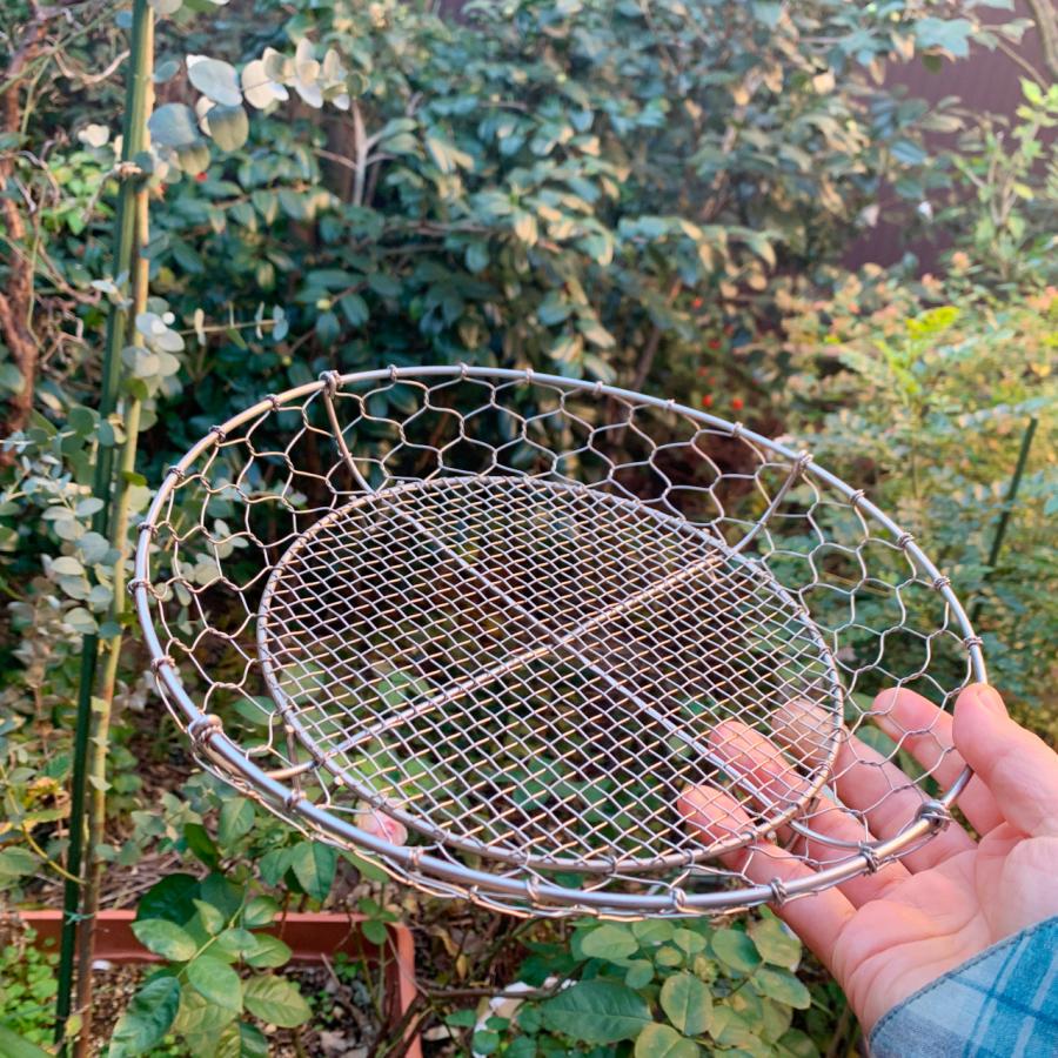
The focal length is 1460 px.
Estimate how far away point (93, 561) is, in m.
0.429
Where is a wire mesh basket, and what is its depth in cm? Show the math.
Pixel: (549, 642)
Edges: (138, 554), (966, 777)
Size in pixels = sqrt((966 - 138)^2 + (777 - 554)^2) = 858 px
True size ≈ 28.9 cm
Distance = focal length * true size / size in pixels = 1460 * 28.9 / 858 = 49.2 cm
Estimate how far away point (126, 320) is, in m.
0.431
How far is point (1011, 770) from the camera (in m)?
0.390
